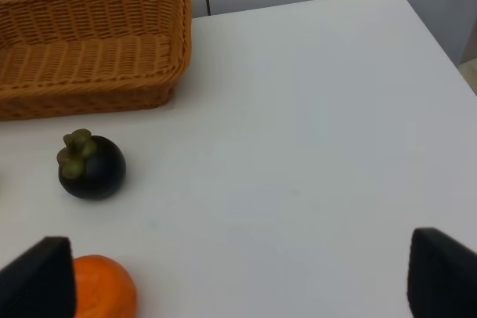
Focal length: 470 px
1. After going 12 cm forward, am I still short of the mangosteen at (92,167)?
Yes
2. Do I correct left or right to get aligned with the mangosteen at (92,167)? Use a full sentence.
To center on the mangosteen at (92,167), the arm must translate left.
